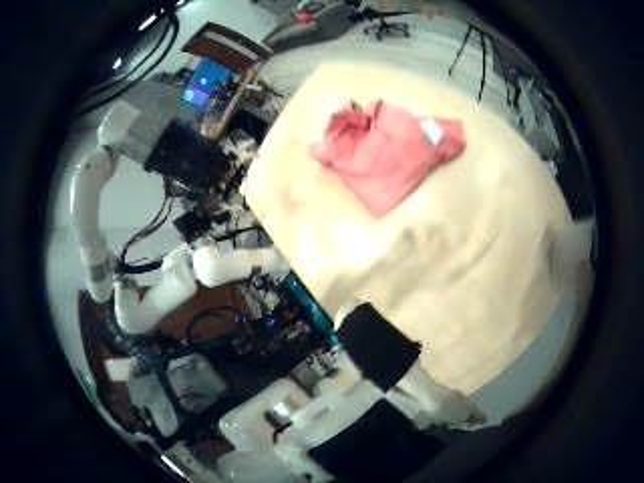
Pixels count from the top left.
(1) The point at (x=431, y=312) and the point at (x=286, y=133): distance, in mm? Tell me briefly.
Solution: I get 760mm.
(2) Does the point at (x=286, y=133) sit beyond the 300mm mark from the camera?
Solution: Yes
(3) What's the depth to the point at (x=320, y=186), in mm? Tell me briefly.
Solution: It's 448mm away.
